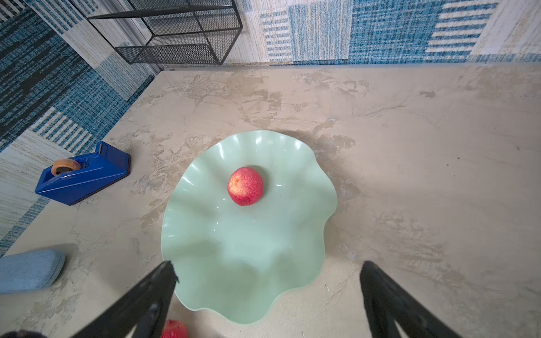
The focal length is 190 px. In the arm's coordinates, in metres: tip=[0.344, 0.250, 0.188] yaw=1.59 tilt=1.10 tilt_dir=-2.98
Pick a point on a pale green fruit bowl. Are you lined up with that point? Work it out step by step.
Pale green fruit bowl: pixel (243, 254)
Going straight down, the gripper lands at: (296, 290)
Error right in the image: about -0.077 m
Error up in the image: about 0.046 m
Image right, in the arm's axes = (cos(yaw), sin(yaw)) = (cos(1.59), sin(1.59)) = (-0.019, 1.000)
Image up, in the arm's axes = (-sin(yaw), cos(yaw)) = (-1.000, -0.019)
Move = error right * image right + error up * image up = -0.077 * (-0.019, 1.000) + 0.046 * (-1.000, -0.019) = (-0.045, -0.078) m
New position = tip + move = (0.344, 0.250) + (-0.045, -0.078) = (0.299, 0.172) m
Length of the move = sqrt((-0.045)^2 + (-0.078)^2) = 0.090 m
Lined up (within 0.02 m)? 0.090 >= 0.02, so no
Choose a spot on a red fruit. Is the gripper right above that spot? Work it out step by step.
Red fruit: pixel (245, 187)
Going straight down, the gripper lands at: (296, 290)
Error right in the image: about -0.063 m
Error up in the image: about 0.121 m
Image right, in the arm's axes = (cos(yaw), sin(yaw)) = (cos(1.59), sin(1.59)) = (-0.019, 1.000)
Image up, in the arm's axes = (-sin(yaw), cos(yaw)) = (-1.000, -0.019)
Move = error right * image right + error up * image up = -0.063 * (-0.019, 1.000) + 0.121 * (-1.000, -0.019) = (-0.120, -0.065) m
New position = tip + move = (0.344, 0.250) + (-0.120, -0.065) = (0.224, 0.185) m
Length of the move = sqrt((-0.120)^2 + (-0.065)^2) = 0.136 m
Lined up (within 0.02 m)? 0.136 >= 0.02, so no
